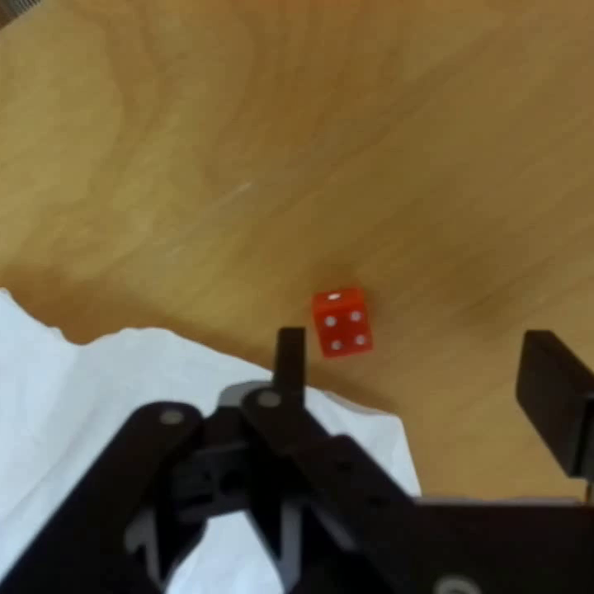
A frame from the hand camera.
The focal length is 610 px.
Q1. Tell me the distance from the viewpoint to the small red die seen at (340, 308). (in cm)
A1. The camera is 16.8 centimetres from the small red die seen at (340, 308).

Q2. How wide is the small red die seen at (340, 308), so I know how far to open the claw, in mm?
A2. Best guess: 14 millimetres.

